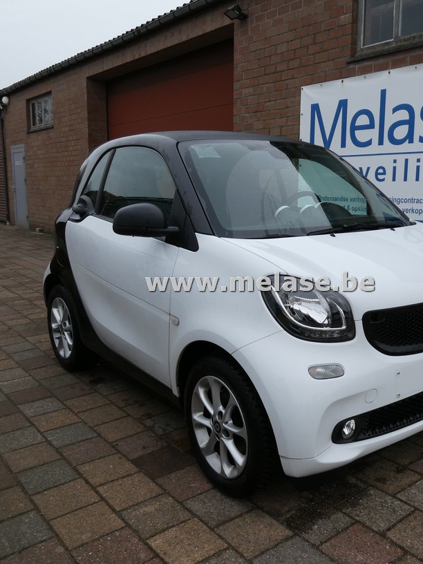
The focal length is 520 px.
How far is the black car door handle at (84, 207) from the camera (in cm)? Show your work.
Opposite edges: (83, 195), (83, 218)
Real span ≈ 14.0 cm
Apparent span = 218 - 195 = 23 px
Depth = focal length * real span / apparent span = 520 * 14.0 / 23 = 316.5 cm
